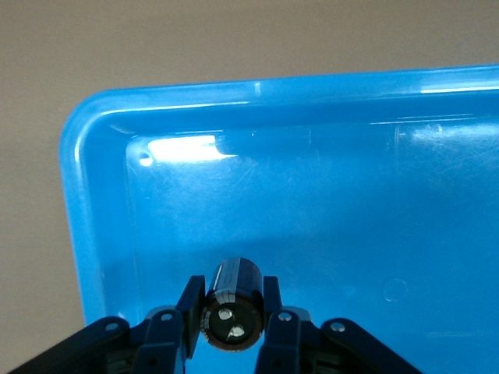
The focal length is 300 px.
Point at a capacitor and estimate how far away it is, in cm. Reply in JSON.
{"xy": [232, 311], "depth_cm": 13.2}
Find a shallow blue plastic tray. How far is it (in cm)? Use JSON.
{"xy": [352, 183], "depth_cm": 18.6}
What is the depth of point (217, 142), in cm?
18.6
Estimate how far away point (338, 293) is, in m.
0.199
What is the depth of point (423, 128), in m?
0.178
